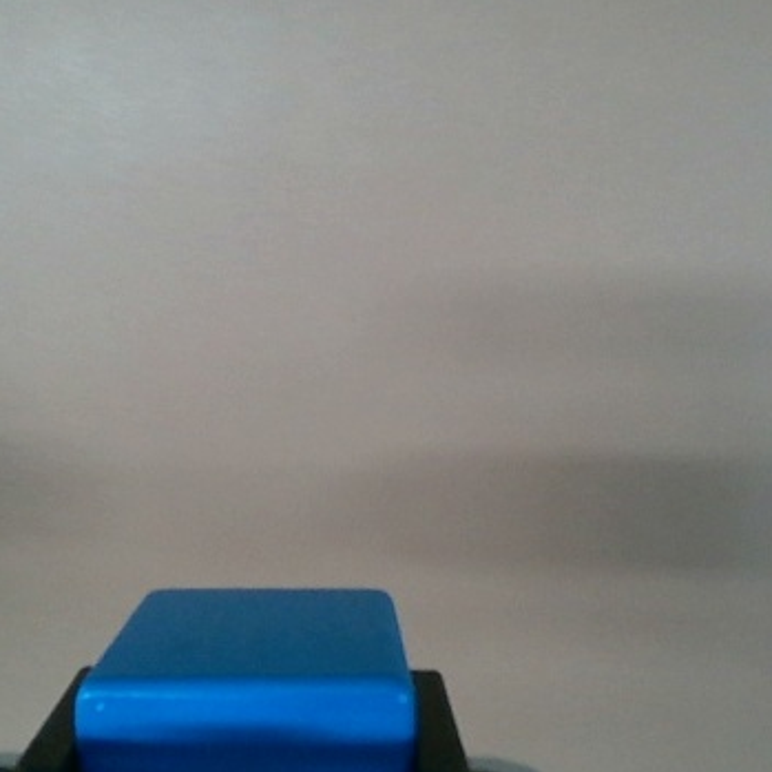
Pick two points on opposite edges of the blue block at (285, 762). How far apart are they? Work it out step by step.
Physical span ≈ 4.9 cm
Edges: (80, 762), (412, 762)
Span in the image = 412 - 80 = 332 px
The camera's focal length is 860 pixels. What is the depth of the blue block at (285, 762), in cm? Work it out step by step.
Depth = focal length · physical span / span in the image = 860 · 4.9 / 332 = 12.7 cm
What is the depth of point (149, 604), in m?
0.159
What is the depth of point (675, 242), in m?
0.365
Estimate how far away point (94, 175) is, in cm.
38.6
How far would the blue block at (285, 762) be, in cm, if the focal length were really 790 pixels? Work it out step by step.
Depth = focal length · physical span / span in the image = 790 · 4.9 / 332 = 11.7 cm
